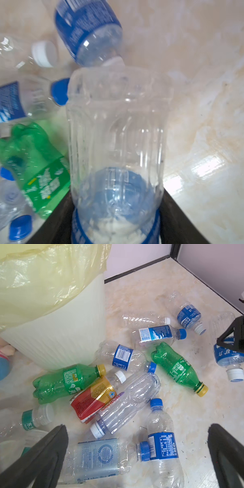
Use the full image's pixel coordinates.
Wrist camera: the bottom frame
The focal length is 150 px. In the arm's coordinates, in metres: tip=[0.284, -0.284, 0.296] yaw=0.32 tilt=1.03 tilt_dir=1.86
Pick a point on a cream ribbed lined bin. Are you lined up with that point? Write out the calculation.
Cream ribbed lined bin: at (62, 337)
Going straight down, the gripper lands at: (129, 446)
Error right in the picture: about -0.126 m
Error up in the picture: about 0.159 m
Picture right, in the arm's axes = (cos(yaw), sin(yaw)) = (cos(0.32), sin(0.32)) = (0.949, 0.315)
Picture up, in the arm's axes = (-sin(yaw), cos(yaw)) = (-0.315, 0.949)
Move = error right * picture right + error up * picture up = -0.126 * (0.949, 0.315) + 0.159 * (-0.315, 0.949) = (-0.170, 0.111) m
New position = tip + move = (0.284, -0.284) + (-0.170, 0.111) = (0.114, -0.173) m
Length of the move = sqrt((-0.170)^2 + 0.111^2) = 0.203 m
Lined up (within 0.02 m)? 0.203 >= 0.02, so no
